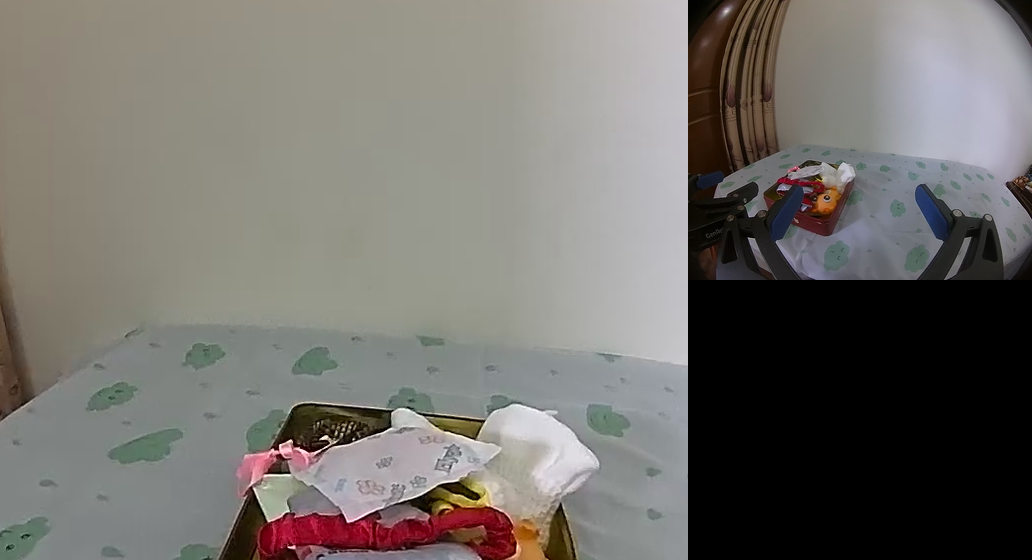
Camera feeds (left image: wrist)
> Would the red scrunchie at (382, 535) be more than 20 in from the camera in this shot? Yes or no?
No
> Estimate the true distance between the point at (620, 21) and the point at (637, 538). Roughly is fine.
20 in
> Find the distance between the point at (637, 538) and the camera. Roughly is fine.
14 in
